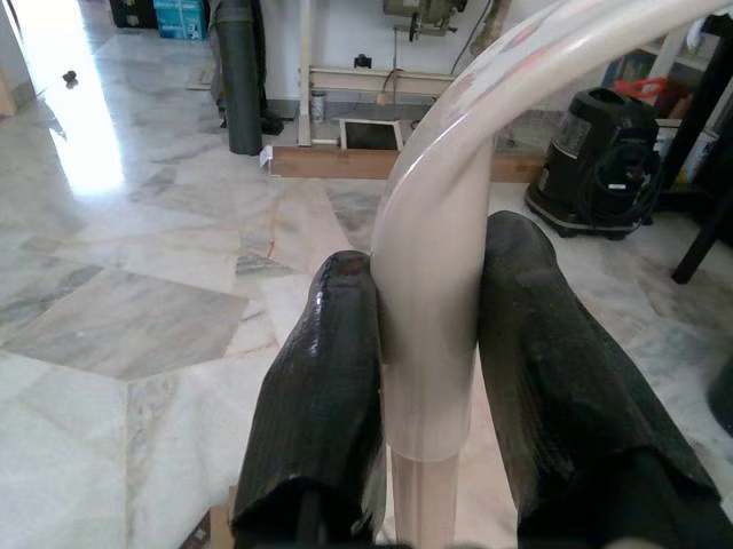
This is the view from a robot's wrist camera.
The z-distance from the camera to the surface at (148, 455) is 80.0 centimetres.
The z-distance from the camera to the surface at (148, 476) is 77.3 centimetres.
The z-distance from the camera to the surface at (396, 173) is 7.8 centimetres.
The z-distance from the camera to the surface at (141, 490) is 75.4 centimetres.
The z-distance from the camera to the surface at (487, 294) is 8.3 centimetres.
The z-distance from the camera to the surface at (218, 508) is 72.4 centimetres.
